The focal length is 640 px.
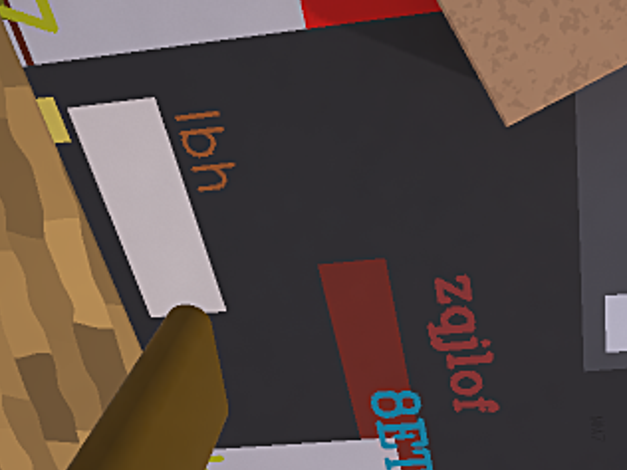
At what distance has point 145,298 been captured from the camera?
0.715ft

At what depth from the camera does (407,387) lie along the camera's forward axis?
215 mm

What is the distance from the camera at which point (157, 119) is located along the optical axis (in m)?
0.187

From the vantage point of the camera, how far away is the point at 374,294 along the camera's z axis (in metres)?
0.200

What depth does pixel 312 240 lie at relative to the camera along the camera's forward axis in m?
0.195

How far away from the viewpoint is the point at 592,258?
0.586 feet

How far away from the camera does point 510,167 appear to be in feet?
0.560
